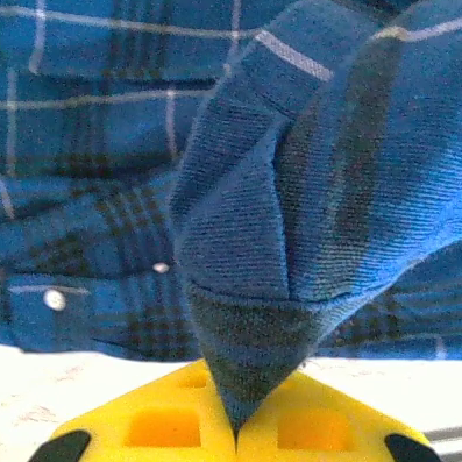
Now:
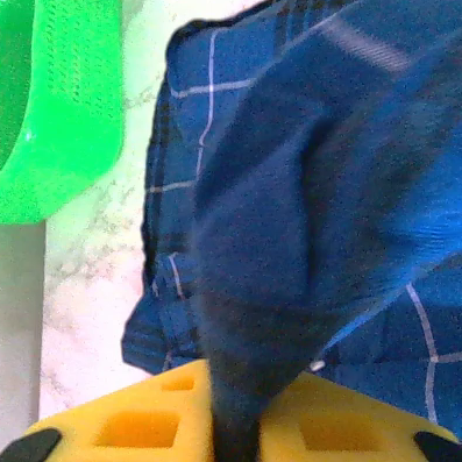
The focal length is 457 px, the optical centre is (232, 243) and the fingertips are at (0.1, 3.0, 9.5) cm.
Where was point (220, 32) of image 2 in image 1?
out of view
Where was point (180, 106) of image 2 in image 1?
out of view
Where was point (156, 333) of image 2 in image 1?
out of view
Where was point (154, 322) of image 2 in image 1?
out of view
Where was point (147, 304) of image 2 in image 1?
out of view
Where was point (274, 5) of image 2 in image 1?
out of view
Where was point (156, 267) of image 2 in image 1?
out of view
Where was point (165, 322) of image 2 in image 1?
out of view
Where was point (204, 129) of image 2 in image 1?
[31, 54]
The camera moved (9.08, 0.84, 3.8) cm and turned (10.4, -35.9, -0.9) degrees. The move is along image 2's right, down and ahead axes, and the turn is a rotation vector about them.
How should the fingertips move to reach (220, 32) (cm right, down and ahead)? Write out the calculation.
Match in image 1: out of view, so can't triangulate
Depth ≈ 28.0 cm
Right of the camera ≈ -0.7 cm
Down from the camera ≈ -13.1 cm
From the fingertips = (right, down, depth) − fingertips = (-0.7, -13.1, 28.0) − (0.1, 3.0, 9.5) = (-0.8, -16.1, 18.5) cm
Between the fingers? no
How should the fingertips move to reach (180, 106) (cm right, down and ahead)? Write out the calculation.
Match in image 1: out of view, so can't triangulate
Depth ≈ 30.5 cm
Right of the camera = (x − centre x) × depth / focal length = (180 − 232) × 30.5 / 457 = -3.5 cm
Down from the camera = (y − centre y) × depth / focal length = (106 − 243) × 30.5 / 457 = -9.1 cm
From the fingertips = (right, down, depth) − fingertips = (-3.5, -9.1, 30.5) − (0.1, 3.0, 9.5) = (-3.6, -12.1, 21.0) cm
Between the fingers? no
